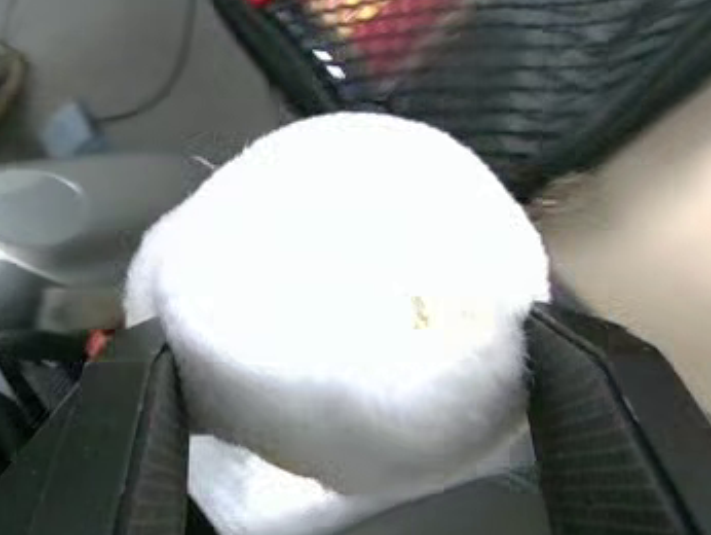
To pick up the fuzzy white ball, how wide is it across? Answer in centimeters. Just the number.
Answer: 4.7
